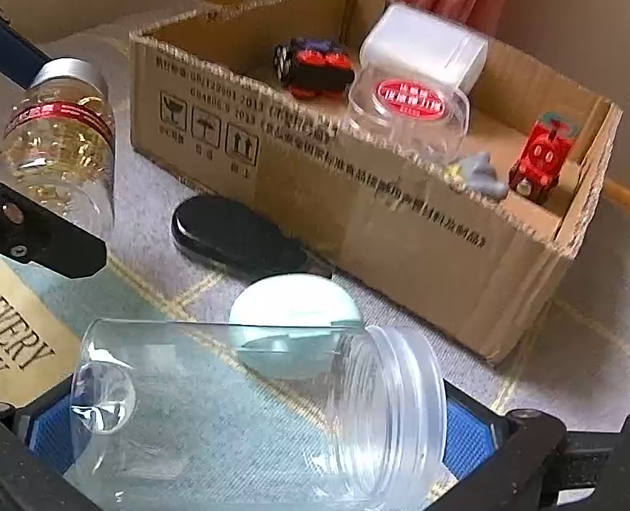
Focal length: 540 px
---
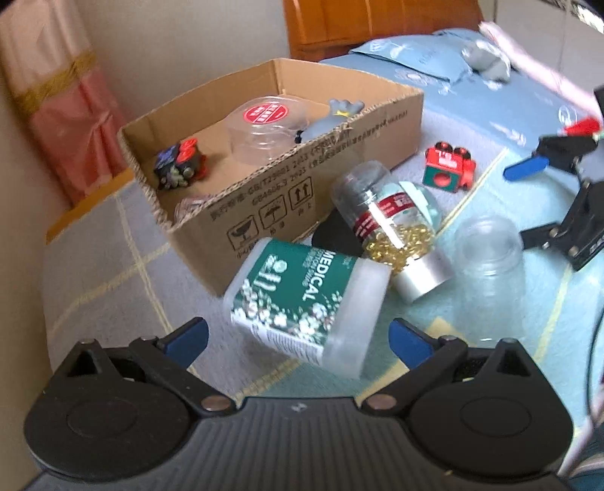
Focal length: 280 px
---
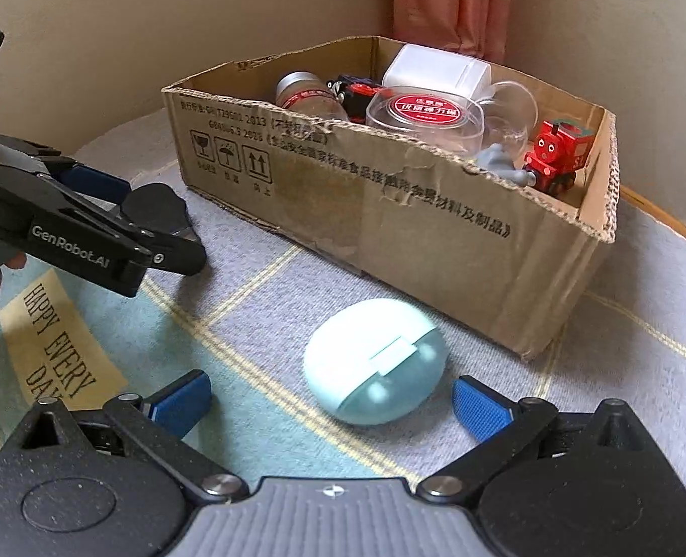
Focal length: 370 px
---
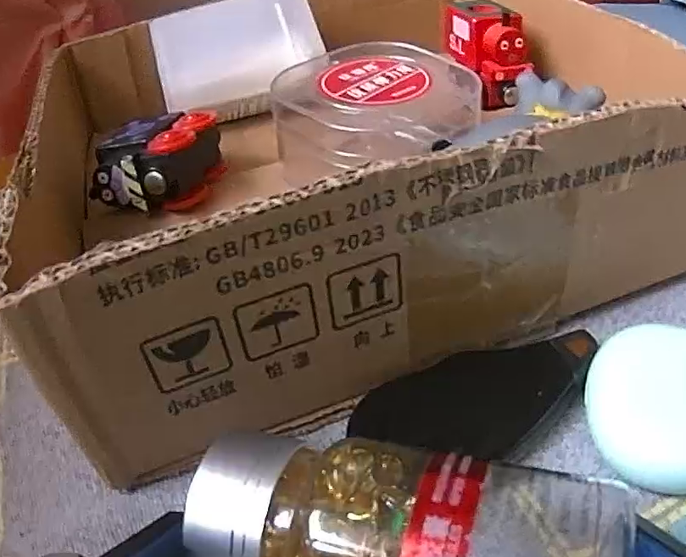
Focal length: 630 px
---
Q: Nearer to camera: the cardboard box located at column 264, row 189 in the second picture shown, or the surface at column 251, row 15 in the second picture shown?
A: cardboard box located at column 264, row 189 in the second picture shown
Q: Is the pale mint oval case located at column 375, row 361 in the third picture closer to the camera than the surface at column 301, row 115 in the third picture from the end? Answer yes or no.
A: Yes
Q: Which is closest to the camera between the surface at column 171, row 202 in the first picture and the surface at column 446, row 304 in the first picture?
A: surface at column 446, row 304 in the first picture
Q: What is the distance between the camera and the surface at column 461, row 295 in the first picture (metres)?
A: 0.246
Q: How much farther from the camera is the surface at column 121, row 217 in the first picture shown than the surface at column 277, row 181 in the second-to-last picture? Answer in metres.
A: 0.098
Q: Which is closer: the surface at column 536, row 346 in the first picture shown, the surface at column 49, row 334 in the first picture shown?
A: surface at column 49, row 334 in the first picture shown
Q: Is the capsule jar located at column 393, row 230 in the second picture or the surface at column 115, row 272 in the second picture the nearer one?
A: capsule jar located at column 393, row 230 in the second picture
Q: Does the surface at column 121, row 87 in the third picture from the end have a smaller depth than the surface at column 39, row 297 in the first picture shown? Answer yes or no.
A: No
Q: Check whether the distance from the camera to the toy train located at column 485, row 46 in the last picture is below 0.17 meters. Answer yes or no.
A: No
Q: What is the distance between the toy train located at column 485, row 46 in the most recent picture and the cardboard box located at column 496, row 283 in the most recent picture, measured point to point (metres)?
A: 0.165
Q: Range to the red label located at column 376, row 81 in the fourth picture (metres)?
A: 0.239
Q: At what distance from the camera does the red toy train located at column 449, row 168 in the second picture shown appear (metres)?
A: 0.223
